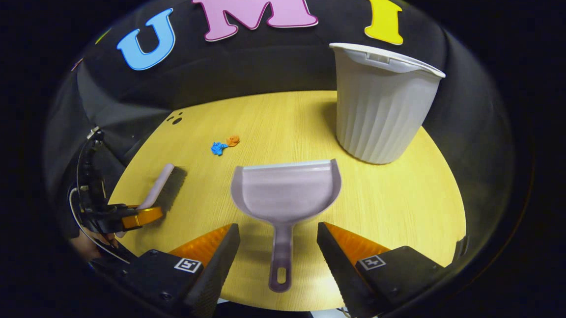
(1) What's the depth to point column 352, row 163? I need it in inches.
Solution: Approximately 12.6 inches
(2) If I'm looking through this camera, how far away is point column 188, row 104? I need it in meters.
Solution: Approximately 0.596 meters
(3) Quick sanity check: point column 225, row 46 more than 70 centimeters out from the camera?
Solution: No
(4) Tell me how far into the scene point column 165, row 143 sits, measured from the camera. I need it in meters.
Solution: Approximately 0.463 meters
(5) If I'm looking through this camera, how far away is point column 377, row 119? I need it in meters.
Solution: Approximately 0.225 meters
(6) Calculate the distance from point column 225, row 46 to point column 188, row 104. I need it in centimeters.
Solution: Approximately 35.6 centimeters
